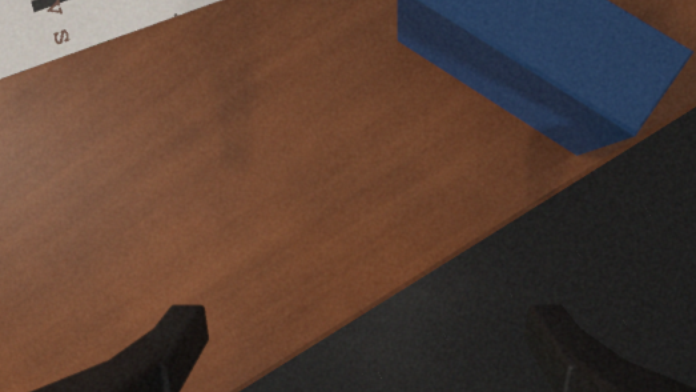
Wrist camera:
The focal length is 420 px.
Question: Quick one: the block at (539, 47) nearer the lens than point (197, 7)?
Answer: Yes.

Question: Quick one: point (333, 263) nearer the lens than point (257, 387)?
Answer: Yes.

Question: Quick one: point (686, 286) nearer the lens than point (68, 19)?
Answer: No.

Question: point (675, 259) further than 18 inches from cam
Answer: Yes.

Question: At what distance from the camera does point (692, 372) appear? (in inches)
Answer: 36.1

